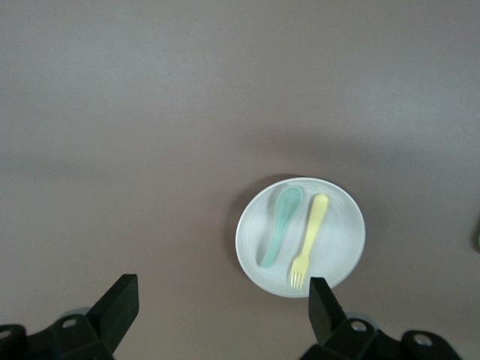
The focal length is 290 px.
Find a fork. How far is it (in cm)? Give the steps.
Location: (301, 262)
Endpoints: (293, 286), (323, 193)
Span in pixels = sqrt((323 - 293)^2 + (286 - 193)^2) = 98 px
Physical span ≈ 16.4 cm
Distance from the camera = focal length * physical span / span in pixels = 290 * 16.4 / 98 = 48.5 cm
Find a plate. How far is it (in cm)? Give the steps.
Location: (337, 249)
Endpoints: (238, 258), (361, 214)
Span in pixels = sqrt((361 - 238)^2 + (258 - 214)^2) = 131 px
Physical span ≈ 20.3 cm
Distance from the camera = focal length * physical span / span in pixels = 290 * 20.3 / 131 = 44.9 cm
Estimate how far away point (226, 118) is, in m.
0.422
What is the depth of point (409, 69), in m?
0.412
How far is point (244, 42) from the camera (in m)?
0.396
